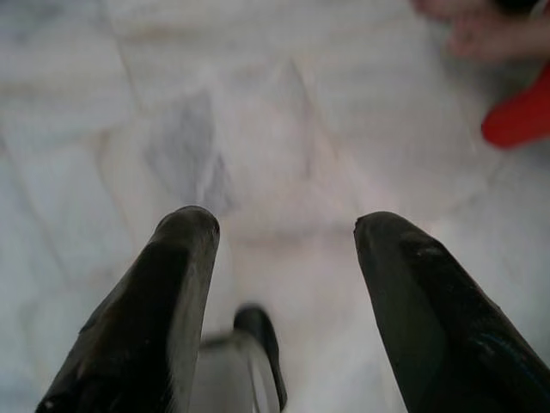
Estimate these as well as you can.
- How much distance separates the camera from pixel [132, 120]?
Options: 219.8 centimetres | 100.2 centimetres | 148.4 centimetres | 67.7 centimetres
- 67.7 centimetres
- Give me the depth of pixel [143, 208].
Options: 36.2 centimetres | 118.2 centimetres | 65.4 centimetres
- 65.4 centimetres
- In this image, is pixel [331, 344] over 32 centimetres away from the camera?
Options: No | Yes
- Yes
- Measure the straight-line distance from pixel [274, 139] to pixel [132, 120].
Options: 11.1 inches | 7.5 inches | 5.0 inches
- 11.1 inches
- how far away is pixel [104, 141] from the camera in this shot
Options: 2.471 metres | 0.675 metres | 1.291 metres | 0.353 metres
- 0.675 metres
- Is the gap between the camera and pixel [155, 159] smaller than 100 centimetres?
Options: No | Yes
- Yes
